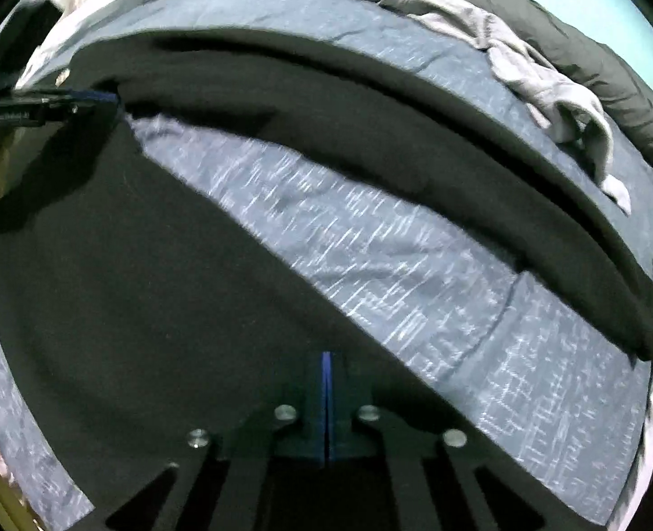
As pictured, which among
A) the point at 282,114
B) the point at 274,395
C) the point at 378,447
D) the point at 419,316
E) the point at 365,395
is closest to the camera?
the point at 378,447

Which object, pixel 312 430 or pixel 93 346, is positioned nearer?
pixel 312 430

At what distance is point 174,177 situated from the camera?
0.539ft

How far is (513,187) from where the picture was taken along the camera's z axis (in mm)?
165

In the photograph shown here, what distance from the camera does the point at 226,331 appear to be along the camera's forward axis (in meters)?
0.123

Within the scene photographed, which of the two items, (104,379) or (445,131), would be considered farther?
(445,131)

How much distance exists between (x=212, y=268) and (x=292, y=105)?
128 millimetres

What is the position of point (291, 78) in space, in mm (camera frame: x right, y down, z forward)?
(-28, -156, 190)

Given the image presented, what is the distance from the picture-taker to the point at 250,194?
16.4 centimetres

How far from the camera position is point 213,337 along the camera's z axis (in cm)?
12.2

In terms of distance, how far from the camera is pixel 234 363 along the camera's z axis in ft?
0.387

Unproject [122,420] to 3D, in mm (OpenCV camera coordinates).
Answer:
(-106, 77, 97)

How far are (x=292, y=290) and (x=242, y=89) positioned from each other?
6.55 inches

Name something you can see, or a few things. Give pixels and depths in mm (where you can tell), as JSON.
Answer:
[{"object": "black garment", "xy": [144, 272], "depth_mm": 132}, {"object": "grey garment", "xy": [550, 91]}]

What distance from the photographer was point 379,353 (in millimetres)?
124

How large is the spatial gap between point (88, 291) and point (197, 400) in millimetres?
103

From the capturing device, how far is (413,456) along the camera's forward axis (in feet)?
0.189

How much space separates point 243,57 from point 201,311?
0.236 m
